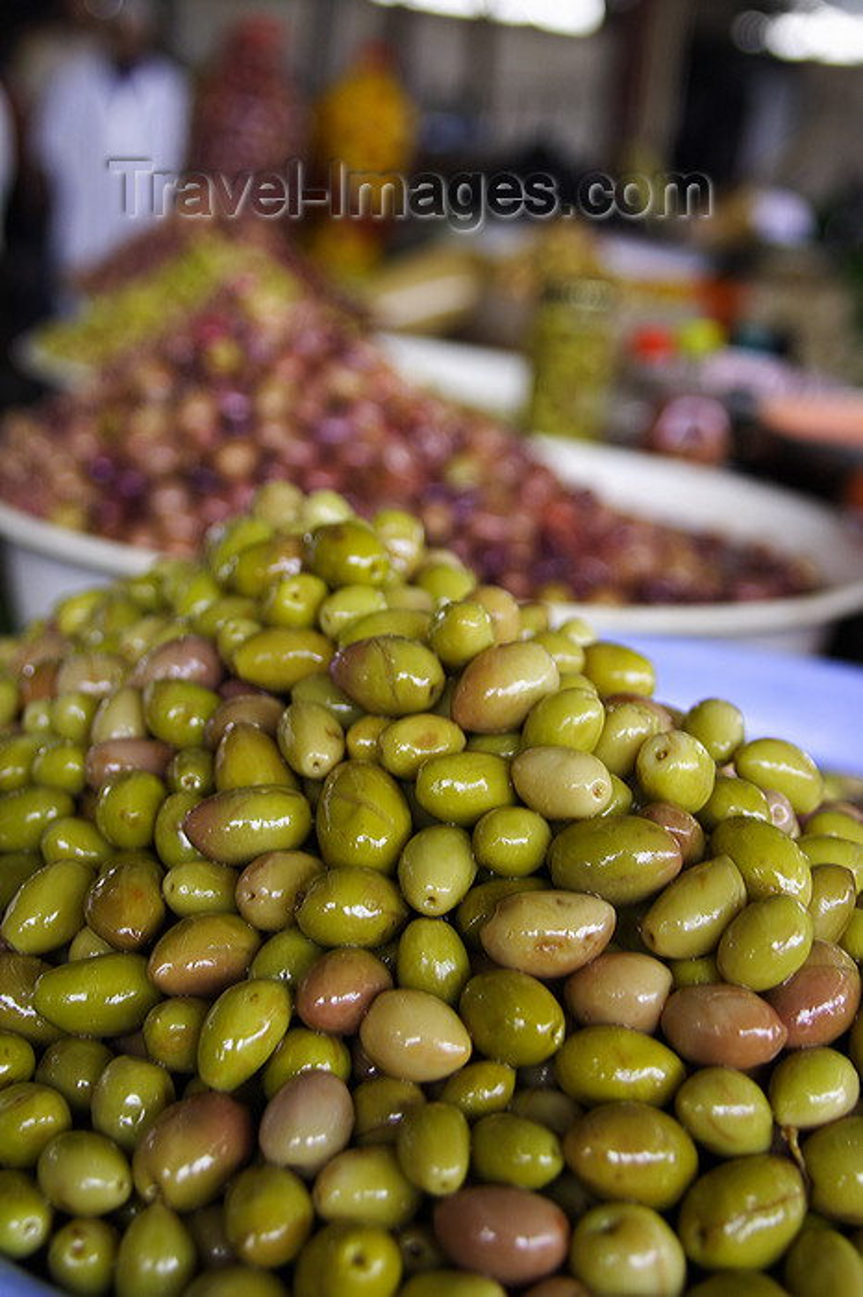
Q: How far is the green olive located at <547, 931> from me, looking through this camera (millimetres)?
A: Close to 314 mm.
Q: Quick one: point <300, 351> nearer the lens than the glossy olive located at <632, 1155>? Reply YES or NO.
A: NO
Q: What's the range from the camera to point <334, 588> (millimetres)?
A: 337 mm, roughly.
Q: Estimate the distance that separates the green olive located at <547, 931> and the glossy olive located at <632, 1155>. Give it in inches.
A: The distance is about 1.7 in.
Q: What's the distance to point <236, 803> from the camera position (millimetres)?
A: The camera is 320 mm from point <236, 803>.
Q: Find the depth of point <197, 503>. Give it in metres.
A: Roughly 0.408 m.
